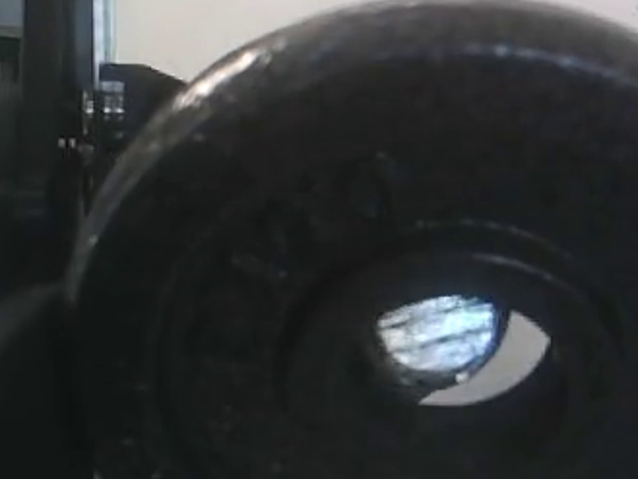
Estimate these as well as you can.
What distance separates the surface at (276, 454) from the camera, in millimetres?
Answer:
105 mm or so.
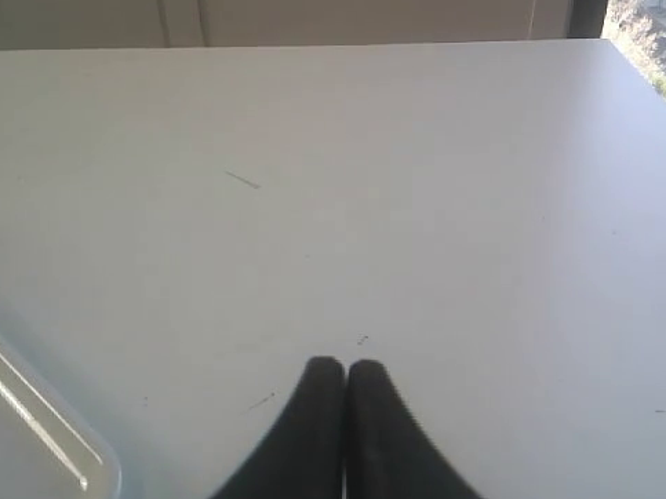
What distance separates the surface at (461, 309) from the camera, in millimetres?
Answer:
347 mm or so.
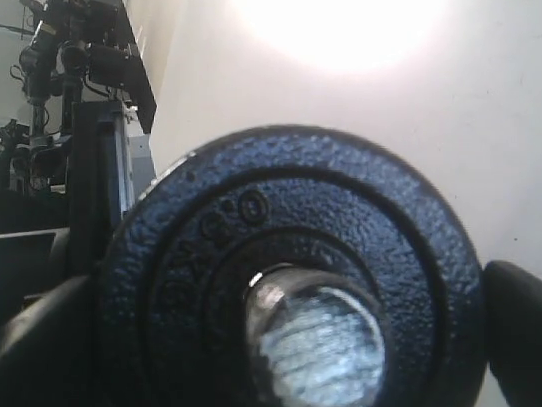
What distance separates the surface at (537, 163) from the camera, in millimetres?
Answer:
194 mm or so.
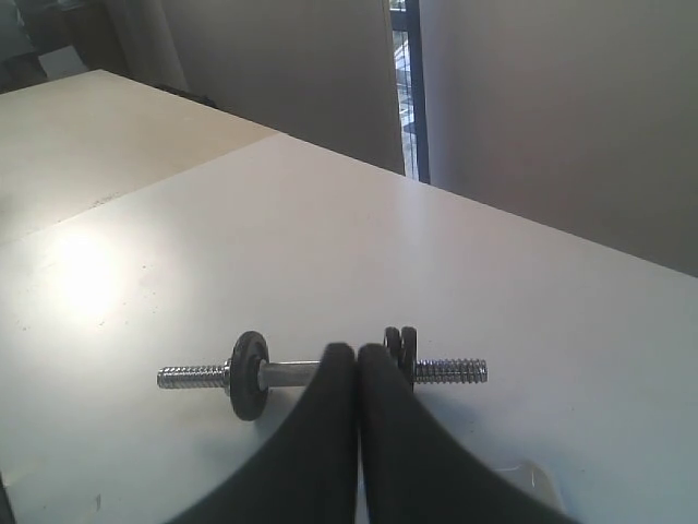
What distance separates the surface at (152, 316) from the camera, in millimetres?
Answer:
764 mm or so.
